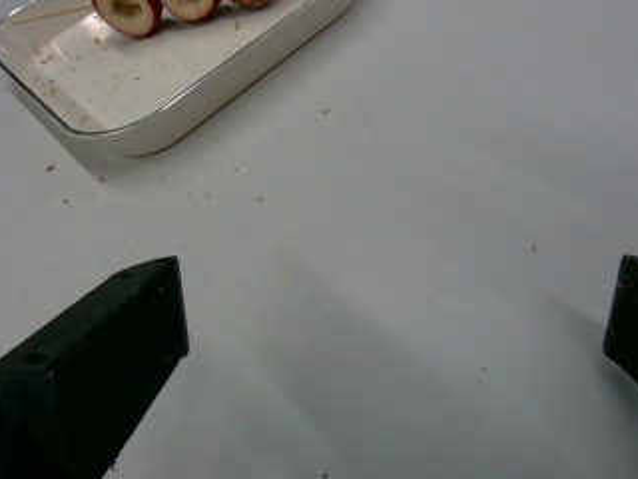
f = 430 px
Prompt: Distance, the surface at (427, 266) to the tray located at (150, 82)? Round it.
Response: 15 cm

Prompt: Looking at this photo, what's the depth of the surface at (551, 232)? Round it.
Response: 11 cm

Prompt: Roughly how far is the surface at (226, 162) from the surface at (16, 254) in the actual scene? Round it.
Response: 8 cm

Prompt: Looking at this photo, is the tray located at (150, 82) or the surface at (427, 266) farther from where the picture was taken?
Response: the tray located at (150, 82)

Prompt: Check which of the surface at (164, 280) and the surface at (226, 162) is farther from the camera.
Response: the surface at (226, 162)

